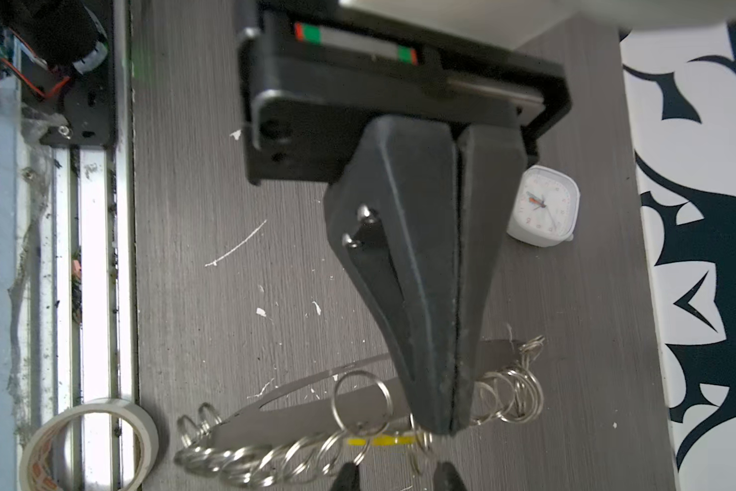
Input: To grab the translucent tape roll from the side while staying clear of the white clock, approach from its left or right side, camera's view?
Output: left
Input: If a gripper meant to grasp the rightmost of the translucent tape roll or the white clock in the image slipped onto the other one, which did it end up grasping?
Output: the translucent tape roll
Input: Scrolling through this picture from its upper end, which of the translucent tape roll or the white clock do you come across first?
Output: the white clock
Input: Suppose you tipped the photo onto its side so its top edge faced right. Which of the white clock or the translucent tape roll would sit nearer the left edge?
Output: the translucent tape roll
